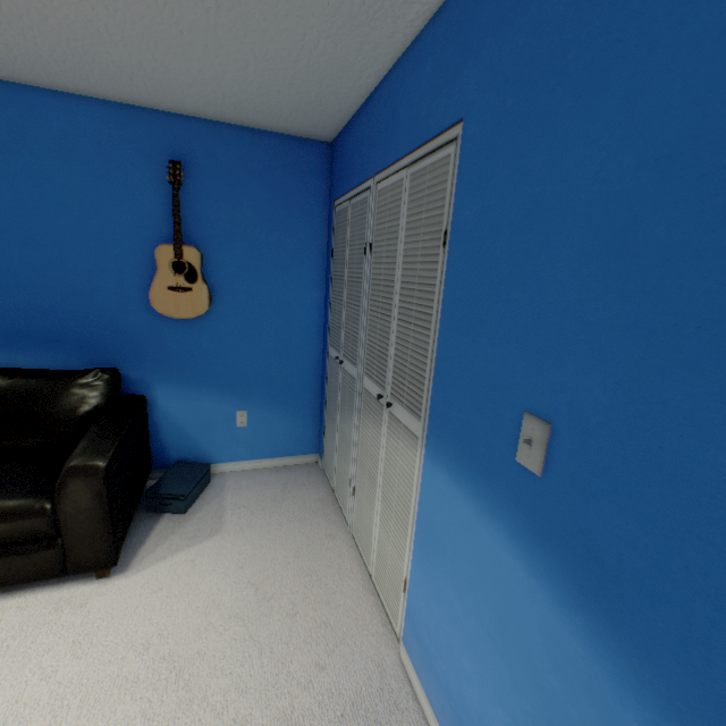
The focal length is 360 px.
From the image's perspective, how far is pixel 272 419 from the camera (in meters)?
2.94

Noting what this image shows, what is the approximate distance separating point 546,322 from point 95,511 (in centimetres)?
207

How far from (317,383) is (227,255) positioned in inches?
46.2

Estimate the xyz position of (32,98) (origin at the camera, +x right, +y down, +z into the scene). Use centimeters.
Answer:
(-185, -148, 203)

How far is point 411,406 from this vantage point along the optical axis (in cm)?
149

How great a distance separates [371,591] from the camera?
6.28 feet

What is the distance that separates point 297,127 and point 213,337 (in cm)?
152

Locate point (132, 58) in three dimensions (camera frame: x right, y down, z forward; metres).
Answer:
(-1.06, -1.39, 1.66)

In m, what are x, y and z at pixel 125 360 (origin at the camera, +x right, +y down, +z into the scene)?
(-1.63, -0.02, 2.49)

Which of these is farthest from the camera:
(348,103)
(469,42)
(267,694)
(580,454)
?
(348,103)

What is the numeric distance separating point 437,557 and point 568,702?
0.54m

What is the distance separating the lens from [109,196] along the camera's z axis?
225 cm

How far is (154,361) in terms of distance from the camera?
8.38 ft

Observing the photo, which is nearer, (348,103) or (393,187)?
(393,187)

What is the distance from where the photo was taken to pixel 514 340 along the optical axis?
917 millimetres

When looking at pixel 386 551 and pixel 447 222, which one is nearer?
pixel 447 222

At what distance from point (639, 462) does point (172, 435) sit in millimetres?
2847

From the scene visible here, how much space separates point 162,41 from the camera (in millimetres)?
1517

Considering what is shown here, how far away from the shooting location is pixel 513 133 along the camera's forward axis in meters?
0.91

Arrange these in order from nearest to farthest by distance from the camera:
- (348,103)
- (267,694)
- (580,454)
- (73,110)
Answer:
(580,454) < (267,694) < (348,103) < (73,110)

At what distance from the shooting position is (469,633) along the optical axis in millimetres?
1117

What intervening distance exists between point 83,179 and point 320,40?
1.70 m

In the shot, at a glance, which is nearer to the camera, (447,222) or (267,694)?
(447,222)
